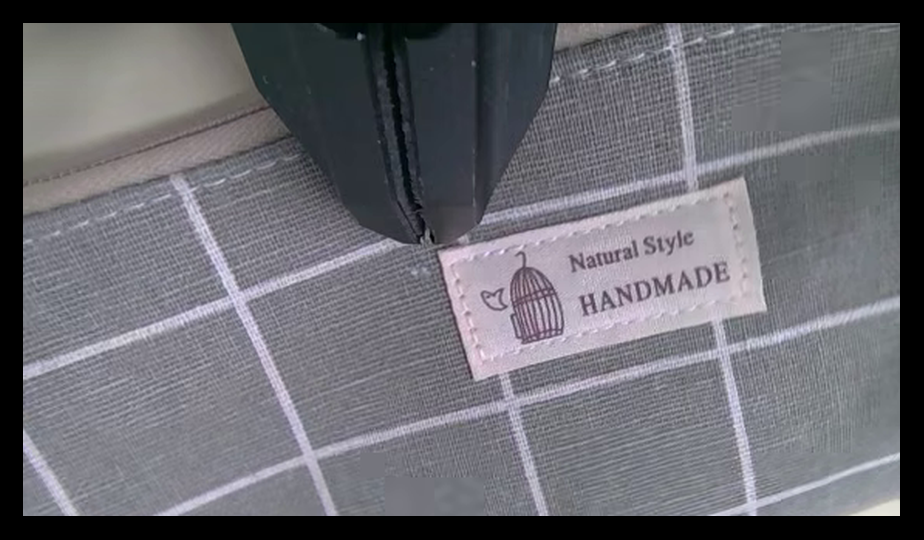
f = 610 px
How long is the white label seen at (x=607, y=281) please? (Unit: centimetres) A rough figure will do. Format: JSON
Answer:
{"answer_cm": 5}
